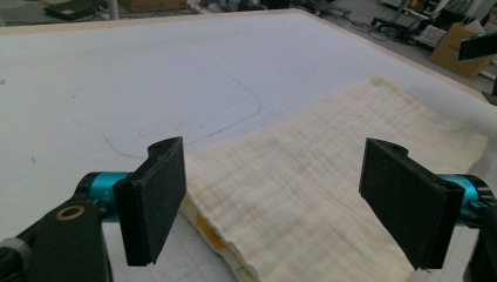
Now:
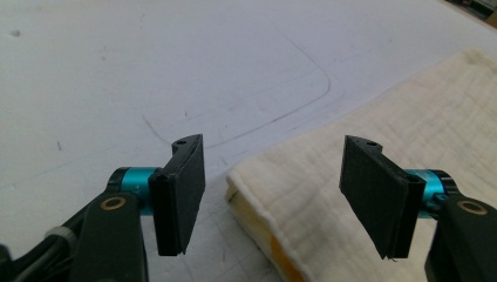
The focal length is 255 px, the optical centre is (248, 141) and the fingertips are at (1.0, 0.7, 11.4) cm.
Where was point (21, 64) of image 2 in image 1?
[4, 103]
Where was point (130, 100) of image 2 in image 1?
[94, 125]
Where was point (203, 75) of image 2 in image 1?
[155, 105]
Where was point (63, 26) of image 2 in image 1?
[41, 75]
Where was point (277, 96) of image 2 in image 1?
[215, 117]
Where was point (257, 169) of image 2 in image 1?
[197, 170]
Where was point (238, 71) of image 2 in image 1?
[184, 100]
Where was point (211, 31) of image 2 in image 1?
[165, 72]
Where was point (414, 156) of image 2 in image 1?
[317, 151]
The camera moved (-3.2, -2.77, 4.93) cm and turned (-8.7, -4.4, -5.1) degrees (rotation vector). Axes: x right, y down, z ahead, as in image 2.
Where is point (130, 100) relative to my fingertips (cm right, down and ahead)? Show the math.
In image 1: (94, 125)
Lens distortion: small
With the camera's turn undone = (94, 125) rotated by (8.7, 4.4, 5.1) degrees = (120, 74)
Disparity in y = 74 − 100 = -26 px
Pixels from centre = 74 − 141 = -67 px
Depth = (focal length × move down − pixels from centre × move ahead) / disparity = (255 × (-2.77) − (-67) × 4.93) / (-26) = (-706.35 − (-330.31)) / (-26) = -376.04 / (-26) = 14.5 cm
Right of the camera = (x − centre x) × depth / focal length = (130 − 248) × 14.5 / 255 = -6.7 cm
Down from the camera = (y − centre y) × depth / focal length = (100 − 141) × 14.5 / 255 = -2.3 cm
From the fingertips = (right, down, depth) − fingertips = (-6.7, -2.3, 14.5) − (1.0, 0.7, 11.4) = (-7.7, -3.0, 3.1) cm
Between the fingers? no
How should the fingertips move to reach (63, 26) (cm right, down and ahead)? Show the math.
In image 1: (41, 75)
Lens distortion: small
With the camera's turn undone = (41, 75) rotated by (8.7, 4.4, 5.1) degrees = (69, 19)
Disparity in y = 19 − 26 = -7 px, too small to triangulate
Estimated depth ≈ 18.1 cm
Right of the camera ≈ -13.3 cm
Down from the camera ≈ -8.2 cm
From the fingertips = (right, down, depth) − fingertips = (-13.3, -8.2, 18.1) − (1.0, 0.7, 11.4) = (-14.3, -8.9, 6.7) cm
Between the fingers? no
